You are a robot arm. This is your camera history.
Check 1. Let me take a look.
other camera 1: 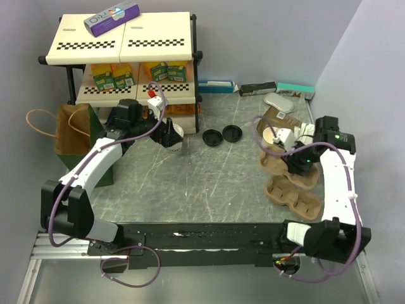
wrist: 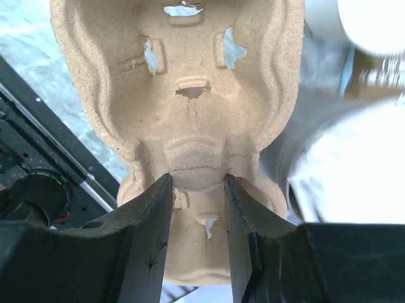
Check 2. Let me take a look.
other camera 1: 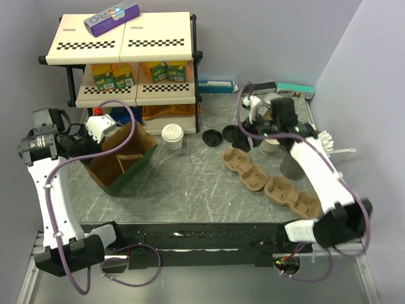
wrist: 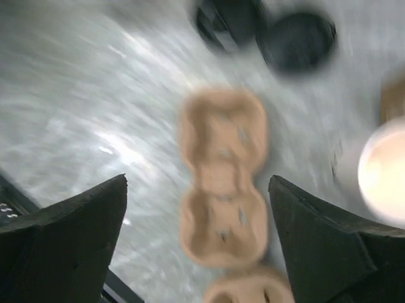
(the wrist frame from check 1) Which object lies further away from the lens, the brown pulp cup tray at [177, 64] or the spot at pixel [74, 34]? the brown pulp cup tray at [177, 64]
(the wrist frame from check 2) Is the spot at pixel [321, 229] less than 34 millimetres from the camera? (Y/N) N
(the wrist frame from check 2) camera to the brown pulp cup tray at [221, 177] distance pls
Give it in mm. around 298 millimetres
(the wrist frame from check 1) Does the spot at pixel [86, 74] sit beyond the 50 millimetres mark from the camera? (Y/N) Y
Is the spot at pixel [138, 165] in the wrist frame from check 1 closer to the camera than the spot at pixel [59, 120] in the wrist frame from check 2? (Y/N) Y
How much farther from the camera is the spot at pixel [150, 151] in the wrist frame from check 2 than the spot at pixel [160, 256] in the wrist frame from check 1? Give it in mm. 237 millimetres
